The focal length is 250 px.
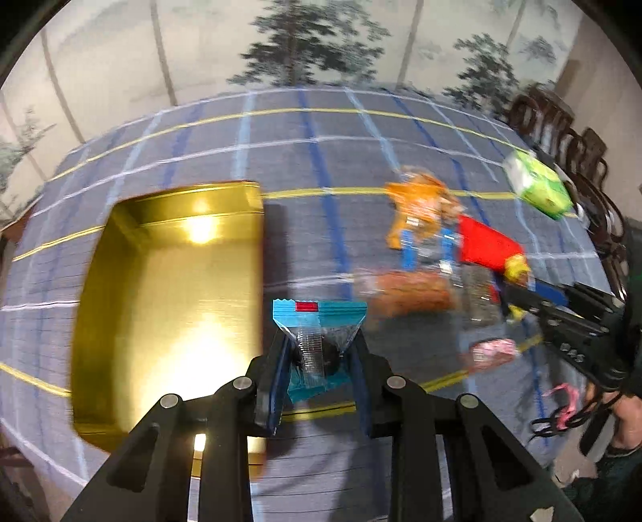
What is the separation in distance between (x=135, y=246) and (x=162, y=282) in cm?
6.9

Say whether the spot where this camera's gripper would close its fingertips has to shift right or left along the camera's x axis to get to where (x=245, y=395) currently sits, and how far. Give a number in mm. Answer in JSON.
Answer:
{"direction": "left", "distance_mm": 24}

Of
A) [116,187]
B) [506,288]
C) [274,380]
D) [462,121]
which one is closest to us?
[274,380]

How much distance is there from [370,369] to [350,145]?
0.318 meters

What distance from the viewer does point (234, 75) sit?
0.670m

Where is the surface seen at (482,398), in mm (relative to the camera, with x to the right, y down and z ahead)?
(153, 119, 173)

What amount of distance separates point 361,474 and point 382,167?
339 mm

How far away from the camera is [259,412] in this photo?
6.7 centimetres

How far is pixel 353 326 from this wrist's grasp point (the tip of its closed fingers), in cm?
3.0

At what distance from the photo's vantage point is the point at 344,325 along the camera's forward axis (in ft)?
0.347

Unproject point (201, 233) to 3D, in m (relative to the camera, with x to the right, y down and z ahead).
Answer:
(-0.123, -0.041, 0.233)

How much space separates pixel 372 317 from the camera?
196 mm

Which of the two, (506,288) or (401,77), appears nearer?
(506,288)

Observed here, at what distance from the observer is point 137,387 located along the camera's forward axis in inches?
6.22

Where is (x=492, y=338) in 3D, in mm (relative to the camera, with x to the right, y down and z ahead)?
(176, 67, 201)

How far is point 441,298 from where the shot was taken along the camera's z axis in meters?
0.199

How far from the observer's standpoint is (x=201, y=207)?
225 millimetres

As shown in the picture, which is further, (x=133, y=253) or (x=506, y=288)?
(x=133, y=253)

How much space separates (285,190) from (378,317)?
0.559 ft

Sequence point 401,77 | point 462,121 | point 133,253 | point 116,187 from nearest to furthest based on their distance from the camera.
1. point 133,253
2. point 116,187
3. point 462,121
4. point 401,77

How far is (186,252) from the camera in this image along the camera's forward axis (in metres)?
0.222

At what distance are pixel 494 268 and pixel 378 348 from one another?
0.149 meters

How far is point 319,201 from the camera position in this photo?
261mm

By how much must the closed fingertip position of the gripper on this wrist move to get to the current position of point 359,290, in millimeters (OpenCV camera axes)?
(34, -20, 80)

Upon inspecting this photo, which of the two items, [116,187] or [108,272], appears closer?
[108,272]

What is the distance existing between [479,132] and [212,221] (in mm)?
578

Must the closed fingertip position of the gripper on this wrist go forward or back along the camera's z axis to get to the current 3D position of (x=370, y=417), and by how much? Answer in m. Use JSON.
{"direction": "back", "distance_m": 0.065}
